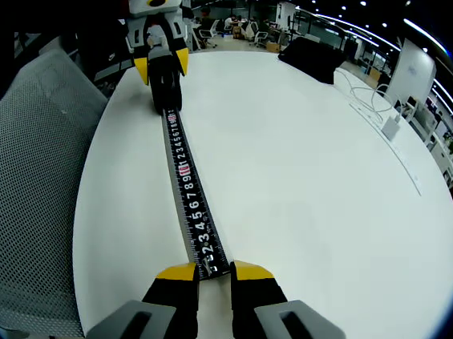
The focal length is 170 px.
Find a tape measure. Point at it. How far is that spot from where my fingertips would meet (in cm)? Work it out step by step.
Where the fingertips would meet: pixel (214, 261), depth ≈ 12.5 cm
Tape measure: pixel (204, 247), depth ≈ 12.3 cm
Ahead = object depth - fingertip depth = 12.3 - 12.5 = -0.2 cm
Right of the fingertips ≈ -0.8 cm
Down from the fingertips ≈ -1.3 cm
Straight-line distance = sqrt(ahead^2 + right^2 + down^2) = sqrt((-0.2)^2 + (-0.8)^2 + (-1.3)^2) = 1.5 cm
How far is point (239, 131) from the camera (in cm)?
21.7
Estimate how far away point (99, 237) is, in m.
0.139
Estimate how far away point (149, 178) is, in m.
0.177
